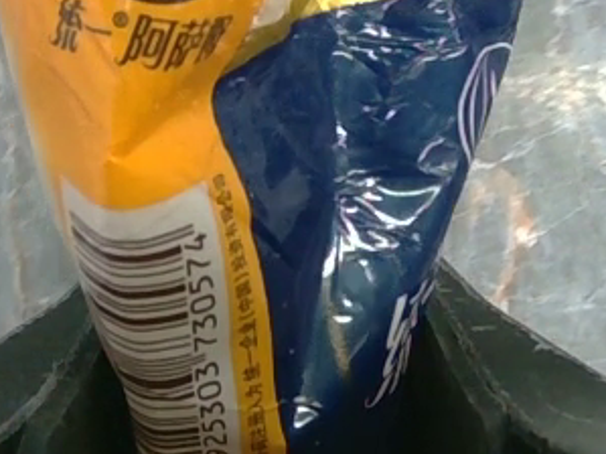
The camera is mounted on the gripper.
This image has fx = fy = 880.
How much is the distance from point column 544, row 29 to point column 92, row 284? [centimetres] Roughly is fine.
approx. 23 centimetres
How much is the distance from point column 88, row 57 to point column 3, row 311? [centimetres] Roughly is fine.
approx. 24 centimetres
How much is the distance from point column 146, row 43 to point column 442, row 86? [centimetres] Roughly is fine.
approx. 4 centimetres
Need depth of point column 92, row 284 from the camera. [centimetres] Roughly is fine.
approx. 8 centimetres
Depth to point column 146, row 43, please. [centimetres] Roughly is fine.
approx. 7 centimetres
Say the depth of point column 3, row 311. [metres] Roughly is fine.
approx. 0.29 metres
